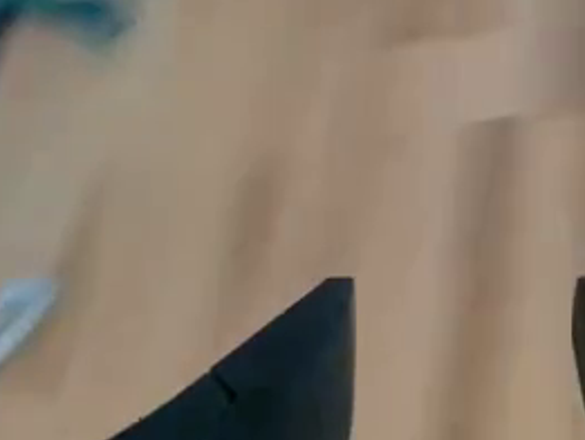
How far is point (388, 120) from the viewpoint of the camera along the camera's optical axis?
1.005 feet

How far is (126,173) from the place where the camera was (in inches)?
14.85

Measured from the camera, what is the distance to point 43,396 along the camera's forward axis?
1.151ft

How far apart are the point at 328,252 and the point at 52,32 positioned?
0.256 m

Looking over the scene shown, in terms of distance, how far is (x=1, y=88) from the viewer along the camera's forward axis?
46.1 centimetres

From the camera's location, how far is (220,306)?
1.040ft

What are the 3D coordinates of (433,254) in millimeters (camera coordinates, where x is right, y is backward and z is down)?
(54, -273, 13)

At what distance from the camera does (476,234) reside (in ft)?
0.877

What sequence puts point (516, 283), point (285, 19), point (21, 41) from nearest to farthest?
point (516, 283)
point (285, 19)
point (21, 41)

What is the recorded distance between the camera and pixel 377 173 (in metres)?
0.300

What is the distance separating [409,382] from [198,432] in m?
0.206

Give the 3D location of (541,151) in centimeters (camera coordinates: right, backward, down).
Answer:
(9.5, -26.5, -2.6)

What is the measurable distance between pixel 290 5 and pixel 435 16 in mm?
83

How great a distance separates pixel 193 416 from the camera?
0.068 meters

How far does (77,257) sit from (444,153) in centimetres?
19.0

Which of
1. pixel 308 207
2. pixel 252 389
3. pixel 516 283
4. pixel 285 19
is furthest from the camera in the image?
pixel 285 19

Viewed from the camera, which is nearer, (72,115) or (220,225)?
(220,225)

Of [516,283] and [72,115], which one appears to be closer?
[516,283]

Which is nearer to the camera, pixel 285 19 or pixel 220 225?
pixel 220 225

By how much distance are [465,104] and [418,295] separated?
0.266 feet

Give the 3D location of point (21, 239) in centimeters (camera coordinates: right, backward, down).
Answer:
(-13.7, -40.0, 0.9)

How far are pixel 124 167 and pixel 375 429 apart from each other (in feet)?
0.632

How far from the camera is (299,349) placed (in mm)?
81
